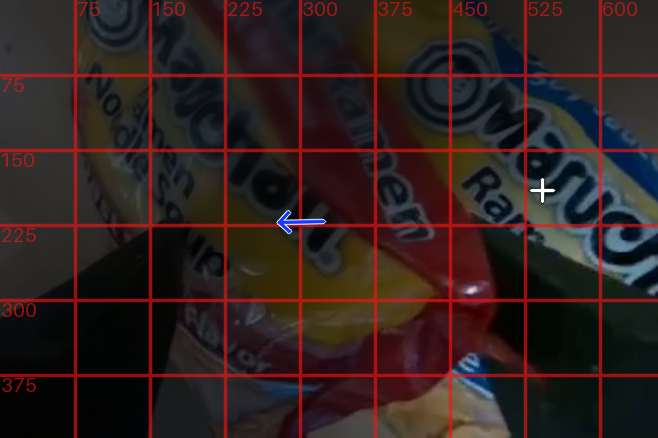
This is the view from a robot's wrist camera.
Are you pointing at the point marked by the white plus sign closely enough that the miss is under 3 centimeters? No.
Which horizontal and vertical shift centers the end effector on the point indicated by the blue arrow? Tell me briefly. Approximately 0.8 centimeters left and 1.1 centimeters up.
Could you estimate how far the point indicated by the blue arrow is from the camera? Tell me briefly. Looks like 9.7 centimeters.
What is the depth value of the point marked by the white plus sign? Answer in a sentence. It's roughly 11.4 centimeters from the lens.
